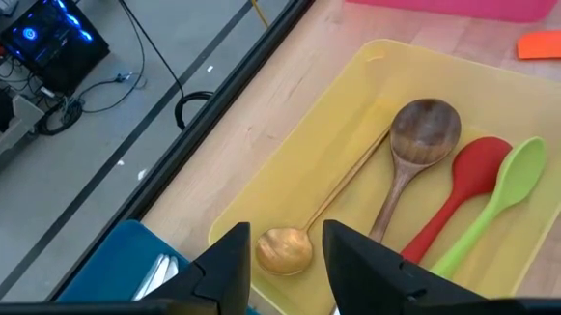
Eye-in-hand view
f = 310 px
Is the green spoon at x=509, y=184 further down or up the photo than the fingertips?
Up.
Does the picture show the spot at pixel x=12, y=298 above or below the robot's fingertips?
Below.
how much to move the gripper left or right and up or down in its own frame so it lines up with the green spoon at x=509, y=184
Right 7.6 inches, down 1.3 inches.
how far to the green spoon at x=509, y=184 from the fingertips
Around 9.3 inches.
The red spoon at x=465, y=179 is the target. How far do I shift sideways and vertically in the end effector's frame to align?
Right 6.4 inches, down 1.3 inches.
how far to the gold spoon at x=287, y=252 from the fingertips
Around 6.6 inches.
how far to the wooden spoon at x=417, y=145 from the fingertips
Around 8.9 inches.
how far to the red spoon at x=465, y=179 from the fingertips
Around 8.7 inches.
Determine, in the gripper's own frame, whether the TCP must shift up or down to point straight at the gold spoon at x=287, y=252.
Down.
